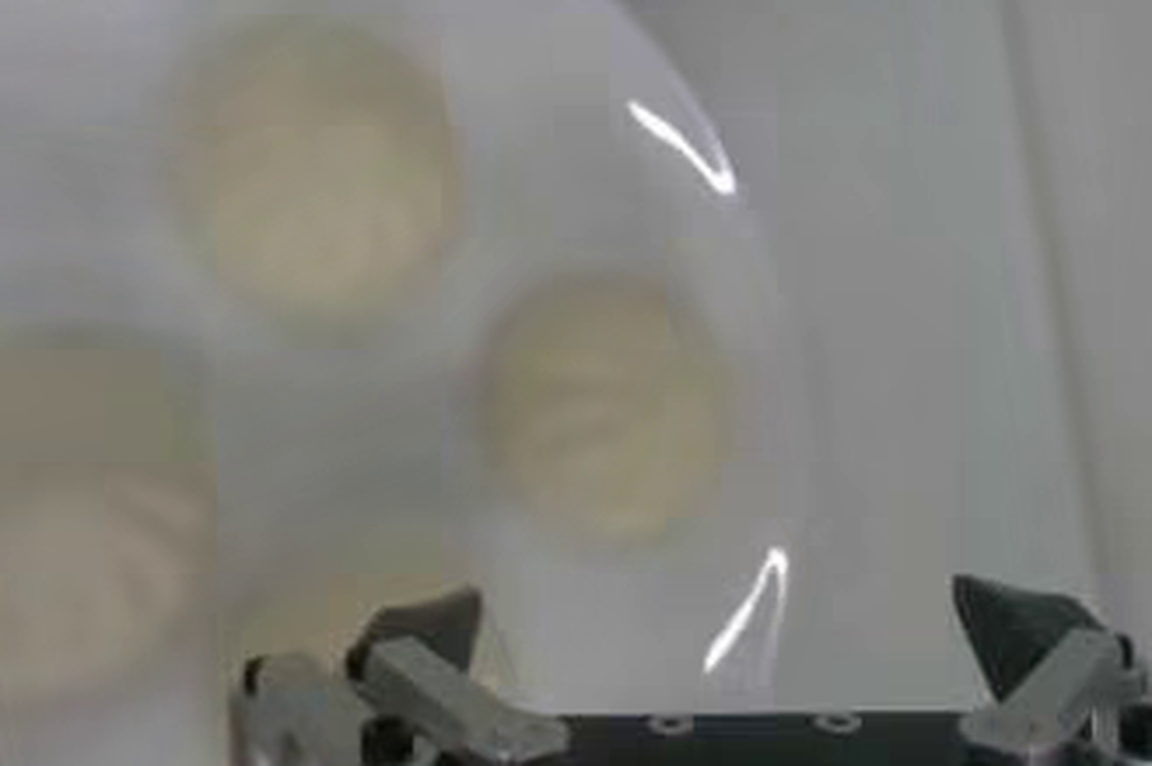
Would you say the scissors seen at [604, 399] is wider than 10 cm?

Not in this picture

